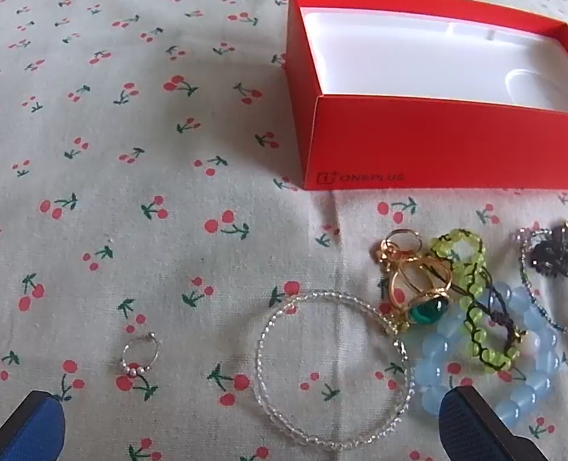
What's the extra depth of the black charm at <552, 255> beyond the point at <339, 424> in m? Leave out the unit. 0.040
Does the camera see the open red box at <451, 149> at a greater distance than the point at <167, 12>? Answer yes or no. no
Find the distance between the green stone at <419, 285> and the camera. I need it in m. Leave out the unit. 0.182
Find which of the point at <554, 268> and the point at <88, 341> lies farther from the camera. point at <554, 268>
